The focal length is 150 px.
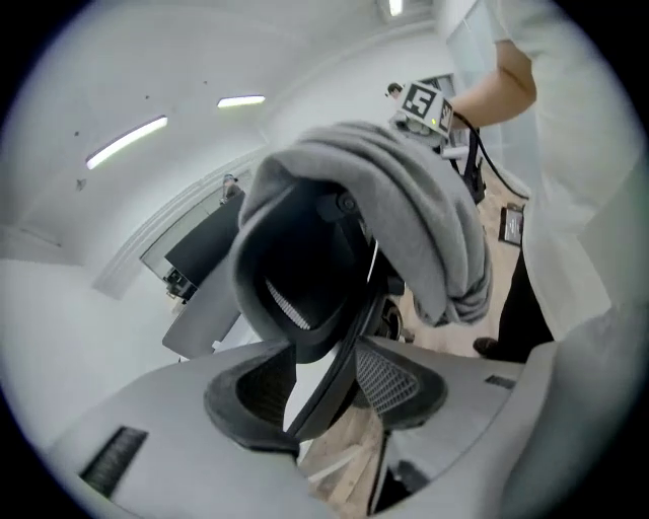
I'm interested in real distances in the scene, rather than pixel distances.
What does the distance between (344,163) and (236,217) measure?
99.0 centimetres

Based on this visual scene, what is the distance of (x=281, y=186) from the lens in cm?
12.3

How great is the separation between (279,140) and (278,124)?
1.683 ft

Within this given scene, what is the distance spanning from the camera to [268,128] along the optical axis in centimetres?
376.3

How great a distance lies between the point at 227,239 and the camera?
83.8 cm

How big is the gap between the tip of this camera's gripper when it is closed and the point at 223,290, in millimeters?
800

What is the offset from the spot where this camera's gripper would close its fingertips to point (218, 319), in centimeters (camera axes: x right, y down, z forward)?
(-55.4, 25.5, 54.4)

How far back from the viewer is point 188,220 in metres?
2.943

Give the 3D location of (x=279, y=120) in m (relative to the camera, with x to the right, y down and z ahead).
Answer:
(-1.389, -4.163, 3.514)

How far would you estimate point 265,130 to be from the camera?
12.575ft

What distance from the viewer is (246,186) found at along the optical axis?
414.5 cm

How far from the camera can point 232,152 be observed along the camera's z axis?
3.306 metres

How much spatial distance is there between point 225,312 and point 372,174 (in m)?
0.876

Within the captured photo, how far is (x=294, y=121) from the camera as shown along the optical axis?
3.473 meters

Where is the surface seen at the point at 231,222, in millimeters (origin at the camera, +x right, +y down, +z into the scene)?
(-590, -231, 856)

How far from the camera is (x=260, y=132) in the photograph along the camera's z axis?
384.9cm

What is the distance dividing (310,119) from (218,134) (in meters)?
2.547

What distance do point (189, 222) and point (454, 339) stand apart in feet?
16.463

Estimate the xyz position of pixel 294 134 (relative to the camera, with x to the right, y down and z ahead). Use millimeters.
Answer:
(-941, -3756, 3781)

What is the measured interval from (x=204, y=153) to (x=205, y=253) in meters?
4.004
